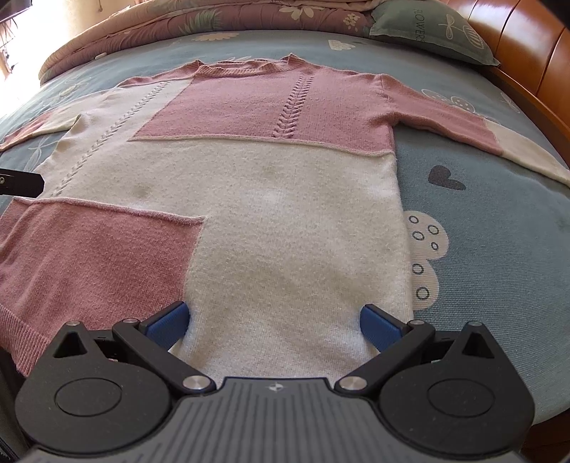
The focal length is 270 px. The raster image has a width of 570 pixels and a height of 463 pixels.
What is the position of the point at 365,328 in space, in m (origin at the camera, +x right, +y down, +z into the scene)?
(0.046, 0.043, 0.126)

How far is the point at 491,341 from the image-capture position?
61 millimetres

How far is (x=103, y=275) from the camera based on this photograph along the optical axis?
0.159 m

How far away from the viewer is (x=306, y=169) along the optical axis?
21.2 centimetres

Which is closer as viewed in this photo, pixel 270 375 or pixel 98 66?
pixel 270 375

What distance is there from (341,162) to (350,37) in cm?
70.8

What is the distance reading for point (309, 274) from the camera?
0.158 m

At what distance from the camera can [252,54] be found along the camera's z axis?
0.444 meters

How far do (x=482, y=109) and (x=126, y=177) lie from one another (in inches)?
23.22

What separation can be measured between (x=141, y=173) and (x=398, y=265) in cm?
22.6

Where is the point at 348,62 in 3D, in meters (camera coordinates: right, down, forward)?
(0.139, -0.353, 0.413)

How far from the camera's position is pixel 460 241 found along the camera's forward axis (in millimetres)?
172

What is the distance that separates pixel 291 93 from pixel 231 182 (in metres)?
0.178

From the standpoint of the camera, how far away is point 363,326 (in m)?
0.128

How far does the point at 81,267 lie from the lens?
16.1cm

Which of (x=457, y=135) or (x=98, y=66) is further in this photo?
(x=98, y=66)

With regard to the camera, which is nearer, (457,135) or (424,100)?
(457,135)

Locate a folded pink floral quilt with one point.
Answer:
(177, 17)
